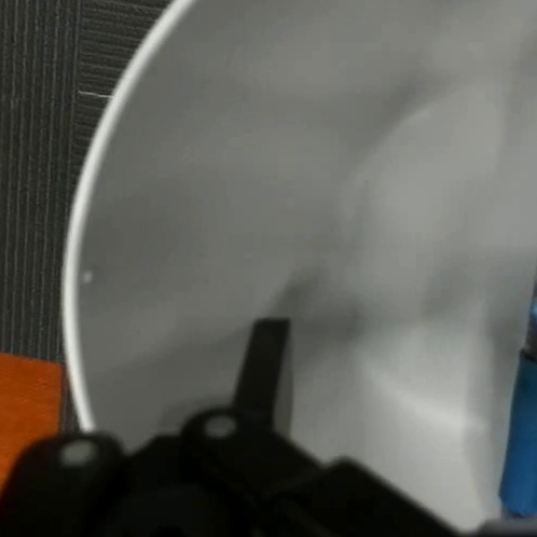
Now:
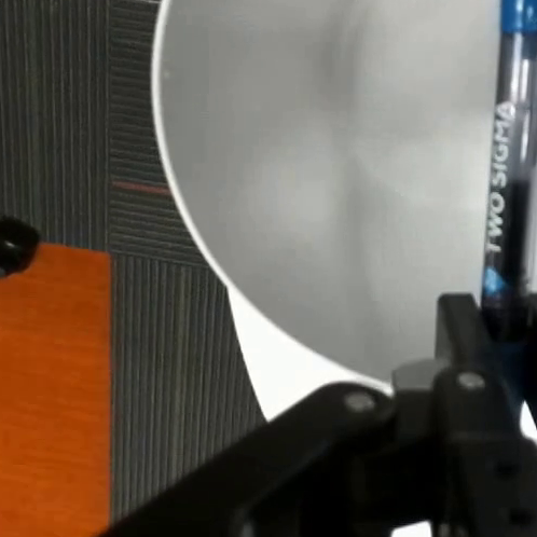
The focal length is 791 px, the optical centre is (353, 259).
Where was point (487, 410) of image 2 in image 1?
on the gripper
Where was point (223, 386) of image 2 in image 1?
hidden
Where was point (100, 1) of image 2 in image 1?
[65, 97]
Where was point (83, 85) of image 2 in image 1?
[42, 184]
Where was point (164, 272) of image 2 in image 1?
hidden
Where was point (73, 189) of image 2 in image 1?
[25, 294]
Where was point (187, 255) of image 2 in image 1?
hidden
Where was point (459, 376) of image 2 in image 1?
on the gripper
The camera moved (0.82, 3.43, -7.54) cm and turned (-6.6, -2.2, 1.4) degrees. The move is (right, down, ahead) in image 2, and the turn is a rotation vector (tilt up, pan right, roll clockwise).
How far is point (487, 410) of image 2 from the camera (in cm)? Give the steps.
In image 1: it moves with the camera, so can't triangulate
Estimated depth ≈ 11.9 cm
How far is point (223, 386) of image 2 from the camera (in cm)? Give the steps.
In image 1: hidden, so can't triangulate
Estimated depth ≈ 116.2 cm
